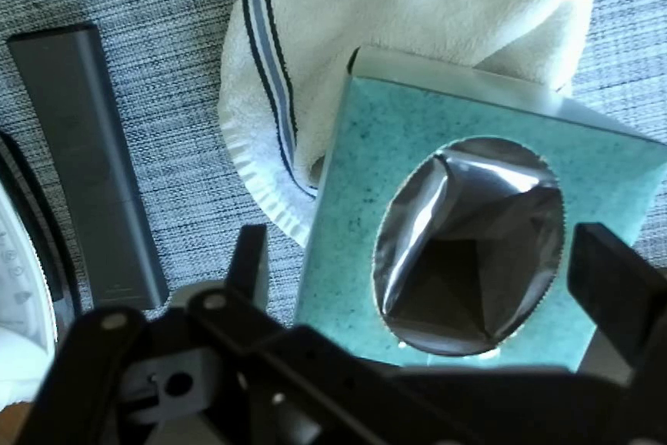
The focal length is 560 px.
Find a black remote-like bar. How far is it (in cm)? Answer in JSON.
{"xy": [85, 161], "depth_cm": 33.8}
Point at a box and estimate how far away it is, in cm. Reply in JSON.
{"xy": [347, 199], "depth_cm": 19.9}
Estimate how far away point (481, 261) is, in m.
0.213
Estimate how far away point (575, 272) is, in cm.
15.8
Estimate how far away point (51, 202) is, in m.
0.366
